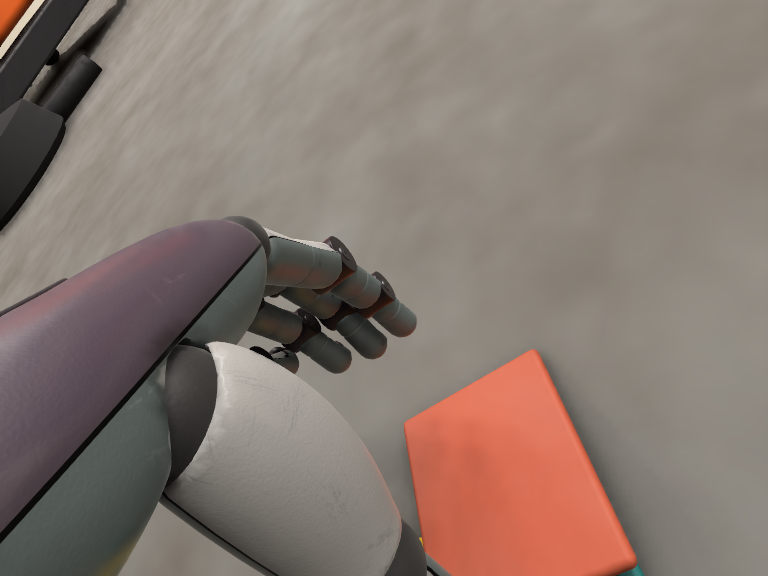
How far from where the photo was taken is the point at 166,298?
0.086 m

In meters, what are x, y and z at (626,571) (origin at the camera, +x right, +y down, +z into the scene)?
(0.080, 0.094, 0.170)

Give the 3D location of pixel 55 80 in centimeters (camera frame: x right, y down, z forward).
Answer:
(-149.1, -94.2, 233.4)

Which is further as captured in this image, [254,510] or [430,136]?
[430,136]

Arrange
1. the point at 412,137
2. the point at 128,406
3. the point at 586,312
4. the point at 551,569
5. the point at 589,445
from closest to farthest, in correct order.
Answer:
1. the point at 128,406
2. the point at 551,569
3. the point at 589,445
4. the point at 586,312
5. the point at 412,137

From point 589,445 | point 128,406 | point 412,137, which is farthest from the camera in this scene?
point 412,137

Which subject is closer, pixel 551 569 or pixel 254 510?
pixel 254 510

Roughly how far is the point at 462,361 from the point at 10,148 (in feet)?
4.898

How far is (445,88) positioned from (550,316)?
0.223 metres

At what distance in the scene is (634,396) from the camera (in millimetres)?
212

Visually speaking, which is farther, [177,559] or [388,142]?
[388,142]

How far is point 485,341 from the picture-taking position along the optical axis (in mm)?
269

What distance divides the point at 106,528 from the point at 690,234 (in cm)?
24.3

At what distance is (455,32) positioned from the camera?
0.423m

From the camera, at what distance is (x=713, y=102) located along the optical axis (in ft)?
0.819

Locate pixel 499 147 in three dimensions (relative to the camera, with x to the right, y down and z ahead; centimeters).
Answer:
(7.4, -9.0, 32.8)

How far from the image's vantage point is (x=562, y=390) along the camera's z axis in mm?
231

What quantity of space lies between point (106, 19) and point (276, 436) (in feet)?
8.659

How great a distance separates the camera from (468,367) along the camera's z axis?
0.268 meters

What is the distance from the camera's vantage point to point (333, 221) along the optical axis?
1.339 ft

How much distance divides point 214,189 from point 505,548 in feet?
1.668

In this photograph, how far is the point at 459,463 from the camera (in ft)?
0.758

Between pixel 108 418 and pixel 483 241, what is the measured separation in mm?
257
